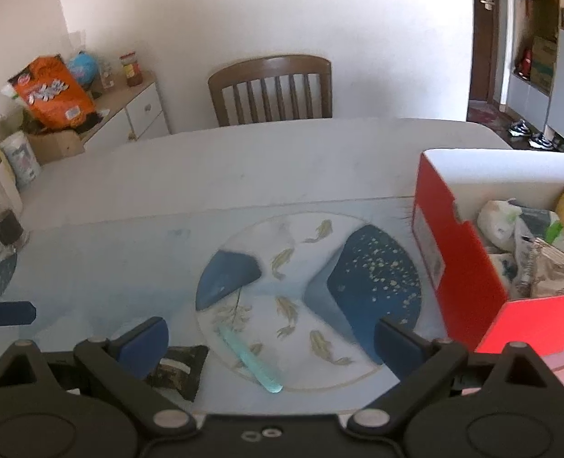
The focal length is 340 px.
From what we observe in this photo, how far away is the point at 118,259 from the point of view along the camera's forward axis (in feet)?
1.410

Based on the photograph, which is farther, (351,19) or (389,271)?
(351,19)

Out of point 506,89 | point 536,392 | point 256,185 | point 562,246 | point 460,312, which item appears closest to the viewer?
point 536,392

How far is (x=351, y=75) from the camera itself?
1.227 metres

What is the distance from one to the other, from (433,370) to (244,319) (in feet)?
0.926

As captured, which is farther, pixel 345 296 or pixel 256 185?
pixel 256 185

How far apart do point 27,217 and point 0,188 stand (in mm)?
138

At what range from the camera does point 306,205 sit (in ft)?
1.550

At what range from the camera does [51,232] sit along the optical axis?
0.507 m

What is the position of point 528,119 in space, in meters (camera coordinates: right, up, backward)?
(2.088, 0.945, -2.216)

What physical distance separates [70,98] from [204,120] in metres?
0.692

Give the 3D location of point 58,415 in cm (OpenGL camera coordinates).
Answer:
(-4.2, -3.5, -4.6)

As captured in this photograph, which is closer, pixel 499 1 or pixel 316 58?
pixel 316 58

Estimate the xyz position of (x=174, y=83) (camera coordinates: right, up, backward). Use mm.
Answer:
(-436, 600, -1254)

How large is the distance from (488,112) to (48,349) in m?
3.296

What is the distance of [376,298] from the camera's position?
0.338m

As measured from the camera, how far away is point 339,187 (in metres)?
0.498

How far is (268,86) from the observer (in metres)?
1.230

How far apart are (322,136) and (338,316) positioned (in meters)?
0.406

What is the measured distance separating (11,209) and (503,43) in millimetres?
3396

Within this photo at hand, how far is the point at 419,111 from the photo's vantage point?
4.264 feet

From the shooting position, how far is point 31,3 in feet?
2.588

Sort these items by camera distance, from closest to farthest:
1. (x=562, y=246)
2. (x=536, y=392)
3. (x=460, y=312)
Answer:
(x=536, y=392)
(x=460, y=312)
(x=562, y=246)
